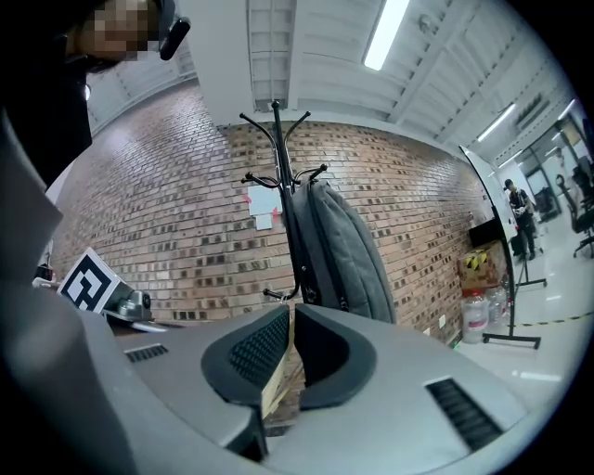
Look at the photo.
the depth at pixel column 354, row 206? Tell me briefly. Somewhere near 89.6 centimetres.
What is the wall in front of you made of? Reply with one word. Brick
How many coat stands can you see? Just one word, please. One
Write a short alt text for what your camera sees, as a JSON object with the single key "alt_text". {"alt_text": "Fisheye view past gripper jaws towards a grey backpack hanging up in a bright indoor workspace"}
